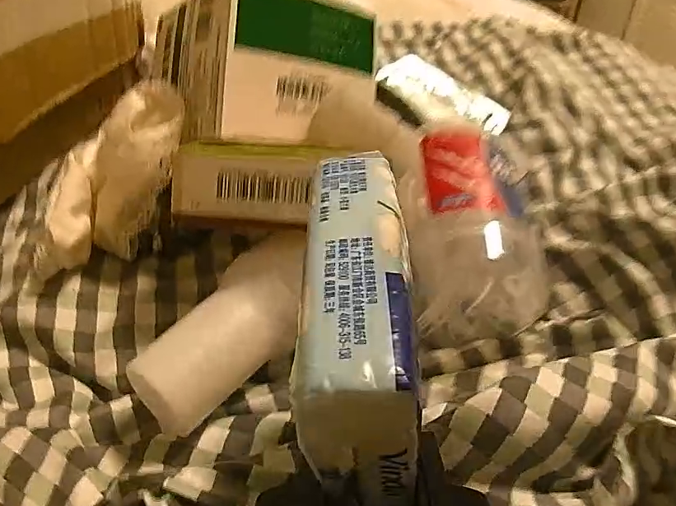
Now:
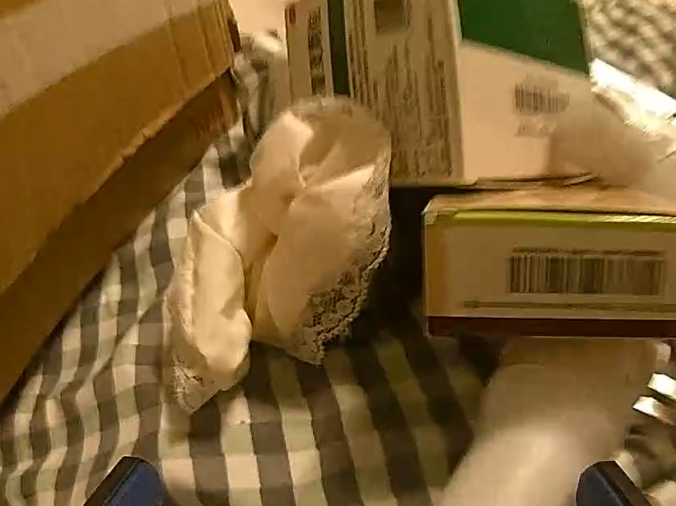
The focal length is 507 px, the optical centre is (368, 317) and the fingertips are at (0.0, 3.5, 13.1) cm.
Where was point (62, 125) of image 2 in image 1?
[1, 86]
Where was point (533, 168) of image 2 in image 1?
[292, 134]
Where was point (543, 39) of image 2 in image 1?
[319, 47]
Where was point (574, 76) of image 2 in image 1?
[351, 75]
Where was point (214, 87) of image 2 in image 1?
[118, 72]
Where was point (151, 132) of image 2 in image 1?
[61, 99]
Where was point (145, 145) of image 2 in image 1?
[55, 108]
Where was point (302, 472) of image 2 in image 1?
[103, 325]
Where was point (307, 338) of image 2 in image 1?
[122, 239]
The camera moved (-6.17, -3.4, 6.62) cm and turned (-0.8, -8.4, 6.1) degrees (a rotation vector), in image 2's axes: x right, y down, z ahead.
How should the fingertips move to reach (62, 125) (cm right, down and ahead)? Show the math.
Same point in image 1: (1, 86)
Lens distortion: too large to triangulate
Depth by eye ≈ 14.9 cm
Right of the camera ≈ -11.0 cm
Down from the camera ≈ -6.9 cm
Offset = (right, down, depth) - fingertips = (-11.0, -6.9, 14.9) - (0.0, 3.5, 13.1) = (-11.0, -10.4, 1.8) cm
Would closing now pinch that exact spot? no
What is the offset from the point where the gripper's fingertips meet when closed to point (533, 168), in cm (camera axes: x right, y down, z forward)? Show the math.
Same point in image 1: (292, 134)
Lens distortion: too large to triangulate
Depth by eye ≈ 14.1 cm
Right of the camera ≈ 4.9 cm
Down from the camera ≈ -4.5 cm
Offset = (right, down, depth) - fingertips = (4.9, -4.5, 14.1) - (0.0, 3.5, 13.1) = (4.9, -8.0, 1.0) cm
Would closing now pinch that exact spot? no
